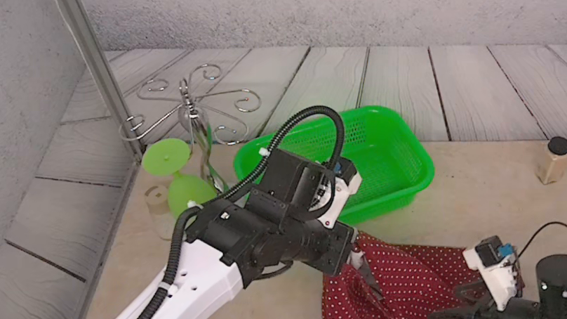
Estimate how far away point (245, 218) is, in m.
0.55
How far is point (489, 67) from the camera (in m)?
1.12
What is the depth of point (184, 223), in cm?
53.1
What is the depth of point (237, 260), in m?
0.51
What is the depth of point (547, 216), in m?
1.10
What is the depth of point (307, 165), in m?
0.59
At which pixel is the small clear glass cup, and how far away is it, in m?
(157, 202), 0.999 m
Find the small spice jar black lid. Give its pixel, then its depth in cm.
(550, 171), 112.4 cm
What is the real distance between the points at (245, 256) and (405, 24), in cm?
68.9
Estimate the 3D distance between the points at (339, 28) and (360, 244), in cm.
49.3
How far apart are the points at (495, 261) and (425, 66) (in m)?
0.55
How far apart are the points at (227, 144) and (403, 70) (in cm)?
44.2
